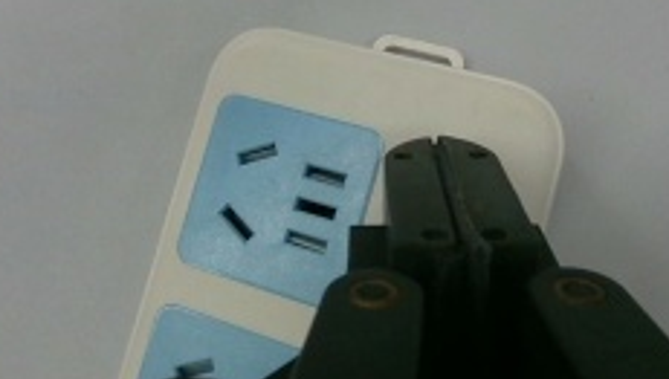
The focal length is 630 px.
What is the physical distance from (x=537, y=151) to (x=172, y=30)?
0.333 feet

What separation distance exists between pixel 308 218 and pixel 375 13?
0.191ft

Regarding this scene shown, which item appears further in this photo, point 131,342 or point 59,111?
point 59,111

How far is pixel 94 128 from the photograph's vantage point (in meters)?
0.168

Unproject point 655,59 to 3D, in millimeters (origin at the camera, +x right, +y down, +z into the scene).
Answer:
(69, -28, 129)

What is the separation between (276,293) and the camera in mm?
118

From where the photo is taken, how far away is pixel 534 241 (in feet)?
0.245

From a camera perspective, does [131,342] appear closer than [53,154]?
Yes

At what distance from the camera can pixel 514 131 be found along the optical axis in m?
0.108

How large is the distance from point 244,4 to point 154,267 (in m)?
0.071

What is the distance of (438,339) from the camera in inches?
3.08

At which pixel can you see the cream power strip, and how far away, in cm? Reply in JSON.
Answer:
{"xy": [270, 73], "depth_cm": 12.2}

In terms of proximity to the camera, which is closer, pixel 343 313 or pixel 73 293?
pixel 343 313

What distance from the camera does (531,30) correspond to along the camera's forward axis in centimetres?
13.7

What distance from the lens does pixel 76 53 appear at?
17.1 centimetres

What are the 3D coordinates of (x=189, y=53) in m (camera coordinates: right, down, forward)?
(-0.037, -0.035, 0.161)

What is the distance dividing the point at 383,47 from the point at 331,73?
0.107 feet

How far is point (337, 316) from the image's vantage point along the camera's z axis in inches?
2.68
